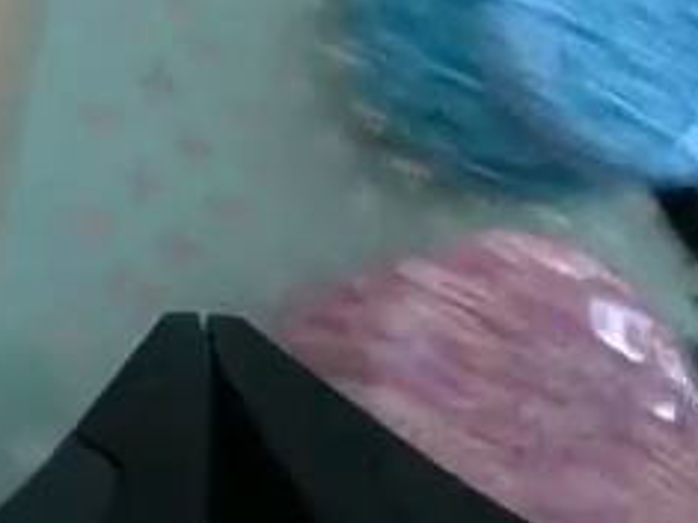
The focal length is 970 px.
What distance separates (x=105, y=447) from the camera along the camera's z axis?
0.234 feet

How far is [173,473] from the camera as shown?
0.226 feet

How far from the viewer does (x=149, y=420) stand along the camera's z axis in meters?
0.08

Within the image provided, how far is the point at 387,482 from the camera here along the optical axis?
7.1 cm

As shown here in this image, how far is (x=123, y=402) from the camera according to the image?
80 millimetres

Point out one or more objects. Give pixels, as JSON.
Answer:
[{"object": "pink candle", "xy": [518, 402]}]
